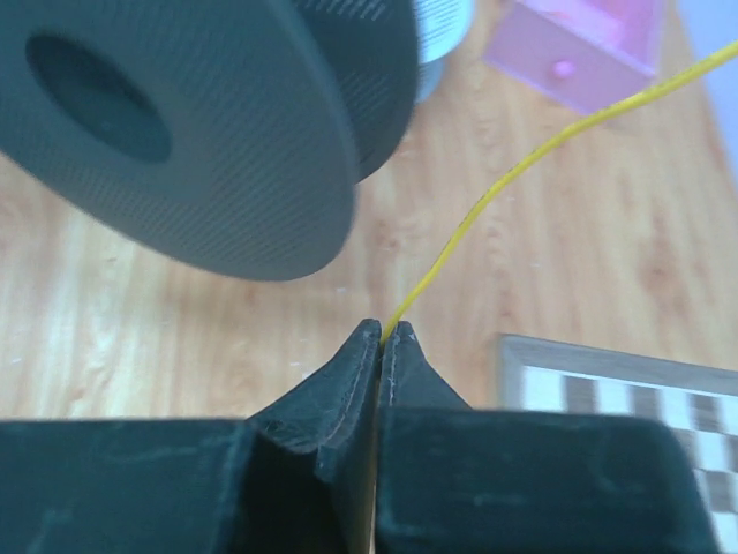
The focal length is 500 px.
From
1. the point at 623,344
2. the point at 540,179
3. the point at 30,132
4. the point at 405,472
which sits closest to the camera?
the point at 405,472

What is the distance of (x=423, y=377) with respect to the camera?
0.096 meters

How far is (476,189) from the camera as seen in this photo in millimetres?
436

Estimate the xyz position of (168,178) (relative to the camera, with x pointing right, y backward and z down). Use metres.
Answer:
(-0.082, -0.209, -0.041)

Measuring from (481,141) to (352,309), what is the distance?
0.692 feet

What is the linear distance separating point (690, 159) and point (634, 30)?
155 millimetres

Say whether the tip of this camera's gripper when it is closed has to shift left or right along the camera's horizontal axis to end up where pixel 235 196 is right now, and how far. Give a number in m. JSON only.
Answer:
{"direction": "left", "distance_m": 0.057}

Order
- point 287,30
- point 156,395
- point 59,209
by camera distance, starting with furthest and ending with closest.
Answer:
point 59,209, point 156,395, point 287,30

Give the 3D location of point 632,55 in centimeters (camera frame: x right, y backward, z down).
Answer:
(27.5, -49.5, -23.0)

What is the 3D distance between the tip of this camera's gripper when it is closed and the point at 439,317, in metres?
0.242

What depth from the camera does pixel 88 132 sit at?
19.9 centimetres

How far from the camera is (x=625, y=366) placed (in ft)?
1.262

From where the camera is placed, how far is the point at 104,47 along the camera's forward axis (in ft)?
0.517

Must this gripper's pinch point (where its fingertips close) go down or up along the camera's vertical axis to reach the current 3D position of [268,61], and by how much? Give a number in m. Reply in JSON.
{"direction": "up", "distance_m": 0.075}

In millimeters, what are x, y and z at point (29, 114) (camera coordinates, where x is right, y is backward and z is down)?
(-133, -201, -64)

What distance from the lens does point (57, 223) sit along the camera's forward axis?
1.105 ft

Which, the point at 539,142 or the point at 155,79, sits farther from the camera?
the point at 539,142

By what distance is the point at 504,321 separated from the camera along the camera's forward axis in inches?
15.69

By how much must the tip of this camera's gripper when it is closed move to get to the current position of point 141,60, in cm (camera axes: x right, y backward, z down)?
(-7.4, -0.7, -8.4)

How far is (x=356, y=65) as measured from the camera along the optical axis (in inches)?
7.91

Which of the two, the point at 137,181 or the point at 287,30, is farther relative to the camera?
the point at 137,181

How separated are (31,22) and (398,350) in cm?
15.3

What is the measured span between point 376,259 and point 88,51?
0.251 meters

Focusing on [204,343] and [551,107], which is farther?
[551,107]

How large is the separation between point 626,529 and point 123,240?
36.6 cm

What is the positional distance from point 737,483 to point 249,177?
435mm

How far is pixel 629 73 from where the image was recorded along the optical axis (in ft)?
1.464
